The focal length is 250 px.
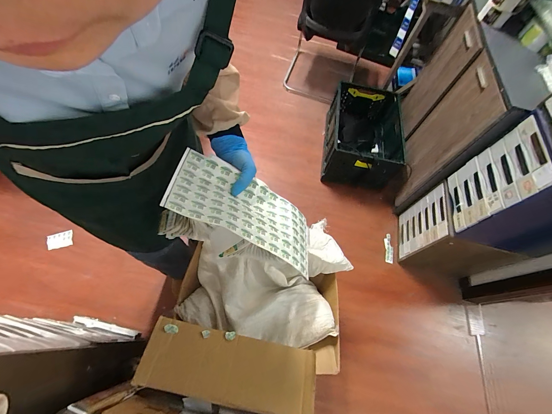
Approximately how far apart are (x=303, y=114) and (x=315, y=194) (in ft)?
2.080

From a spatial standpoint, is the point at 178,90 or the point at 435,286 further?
the point at 435,286

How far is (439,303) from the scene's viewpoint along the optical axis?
1305 millimetres

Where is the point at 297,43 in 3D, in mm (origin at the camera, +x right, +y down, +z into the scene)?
(172, -1311, 1986)

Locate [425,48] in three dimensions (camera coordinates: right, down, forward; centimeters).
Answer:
(111.6, -118.3, 185.5)

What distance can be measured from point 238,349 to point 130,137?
21.80 inches

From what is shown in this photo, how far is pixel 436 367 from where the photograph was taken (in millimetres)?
1101

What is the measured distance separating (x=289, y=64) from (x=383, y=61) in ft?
2.315

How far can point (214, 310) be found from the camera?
0.793 m

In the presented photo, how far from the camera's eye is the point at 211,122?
45.3 centimetres

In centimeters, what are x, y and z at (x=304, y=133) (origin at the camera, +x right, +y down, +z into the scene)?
(19.4, -50.3, 169.9)

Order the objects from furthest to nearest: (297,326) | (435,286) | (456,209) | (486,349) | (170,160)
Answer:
(435,286) > (486,349) > (456,209) > (297,326) > (170,160)

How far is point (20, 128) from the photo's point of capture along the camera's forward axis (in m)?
0.220

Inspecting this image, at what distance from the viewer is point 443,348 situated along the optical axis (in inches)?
44.70

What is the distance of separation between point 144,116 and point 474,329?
5.131 ft

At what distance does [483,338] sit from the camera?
1.140 metres

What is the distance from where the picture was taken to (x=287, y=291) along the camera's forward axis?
2.874 ft

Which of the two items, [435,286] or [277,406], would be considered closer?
[277,406]

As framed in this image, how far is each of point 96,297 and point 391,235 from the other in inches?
58.42

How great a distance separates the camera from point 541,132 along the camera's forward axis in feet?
2.285

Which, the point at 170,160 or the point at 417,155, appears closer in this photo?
the point at 170,160

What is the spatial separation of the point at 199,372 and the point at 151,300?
2.123ft

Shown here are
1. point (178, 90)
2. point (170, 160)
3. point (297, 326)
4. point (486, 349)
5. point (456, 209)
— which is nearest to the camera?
point (178, 90)
